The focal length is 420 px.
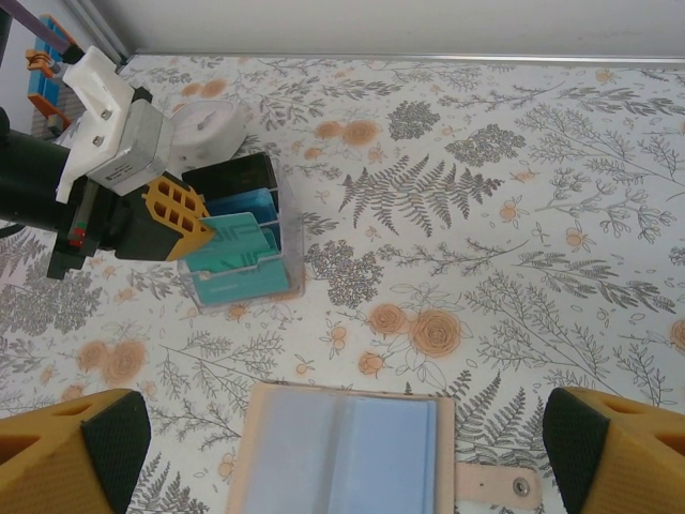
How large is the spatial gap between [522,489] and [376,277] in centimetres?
19.0

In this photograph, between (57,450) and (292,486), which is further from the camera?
(292,486)

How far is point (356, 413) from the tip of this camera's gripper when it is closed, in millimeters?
232

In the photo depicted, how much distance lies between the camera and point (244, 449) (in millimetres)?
323

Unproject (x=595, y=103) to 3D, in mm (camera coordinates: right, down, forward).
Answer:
(249, -151, 414)

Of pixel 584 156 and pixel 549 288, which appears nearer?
pixel 549 288

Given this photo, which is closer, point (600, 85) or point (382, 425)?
point (382, 425)

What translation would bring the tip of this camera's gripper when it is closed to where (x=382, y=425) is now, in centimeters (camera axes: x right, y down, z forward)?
(2.7, 8.8, 20.9)

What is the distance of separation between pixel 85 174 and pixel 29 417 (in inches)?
7.80

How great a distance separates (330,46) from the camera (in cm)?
62.5

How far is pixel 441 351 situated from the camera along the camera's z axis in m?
0.327

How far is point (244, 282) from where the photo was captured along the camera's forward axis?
1.260 ft

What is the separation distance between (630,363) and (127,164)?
13.67 inches

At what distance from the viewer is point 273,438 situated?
318 mm

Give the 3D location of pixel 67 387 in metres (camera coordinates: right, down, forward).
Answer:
(-0.265, 0.126, 0.402)

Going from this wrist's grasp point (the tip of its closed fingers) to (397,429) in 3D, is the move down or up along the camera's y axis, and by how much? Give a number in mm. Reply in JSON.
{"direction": "down", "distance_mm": 89}

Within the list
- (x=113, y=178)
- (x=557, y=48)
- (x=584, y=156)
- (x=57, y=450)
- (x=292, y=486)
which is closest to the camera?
(x=57, y=450)

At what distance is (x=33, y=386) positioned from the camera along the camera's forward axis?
0.413m

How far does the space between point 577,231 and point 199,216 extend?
0.306 meters

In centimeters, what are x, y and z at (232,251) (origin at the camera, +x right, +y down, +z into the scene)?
(-9.9, -0.4, 37.6)

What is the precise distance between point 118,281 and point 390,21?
469 mm

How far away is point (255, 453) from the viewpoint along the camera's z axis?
0.318 m

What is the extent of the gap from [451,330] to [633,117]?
0.897ft

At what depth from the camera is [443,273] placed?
1.185ft

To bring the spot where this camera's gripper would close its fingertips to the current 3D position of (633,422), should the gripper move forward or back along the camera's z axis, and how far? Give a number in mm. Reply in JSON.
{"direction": "back", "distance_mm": 20}

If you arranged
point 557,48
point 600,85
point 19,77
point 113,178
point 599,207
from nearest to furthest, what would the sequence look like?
point 113,178
point 599,207
point 600,85
point 557,48
point 19,77

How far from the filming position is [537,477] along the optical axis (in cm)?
26.7
